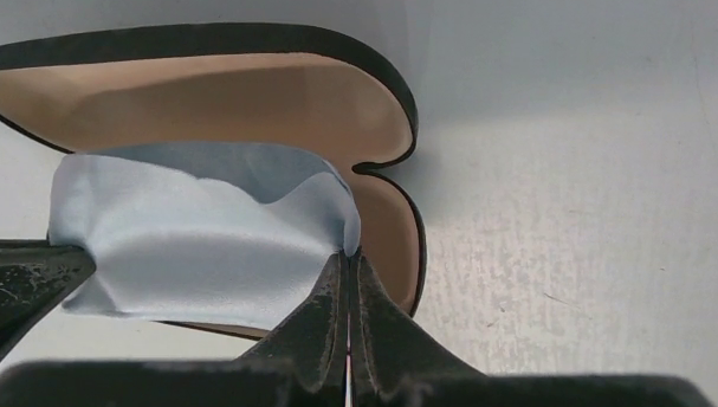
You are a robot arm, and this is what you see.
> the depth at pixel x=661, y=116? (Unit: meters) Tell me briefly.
The estimated depth of pixel x=661, y=116 from the camera is 0.144 meters.
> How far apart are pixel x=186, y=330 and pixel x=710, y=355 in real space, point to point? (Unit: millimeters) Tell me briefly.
distance from pixel x=186, y=330 to pixel x=710, y=355 is roughly 224 millimeters
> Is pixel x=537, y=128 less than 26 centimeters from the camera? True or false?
true
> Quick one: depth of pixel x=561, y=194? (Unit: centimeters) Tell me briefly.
Pixel x=561, y=194 has a depth from the camera of 16.4 centimeters.
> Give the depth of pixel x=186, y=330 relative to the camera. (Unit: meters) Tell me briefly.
The range from the camera to pixel x=186, y=330 is 0.258 meters.
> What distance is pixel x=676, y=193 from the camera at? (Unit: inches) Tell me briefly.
The estimated depth of pixel x=676, y=193 from the camera is 6.0 inches.
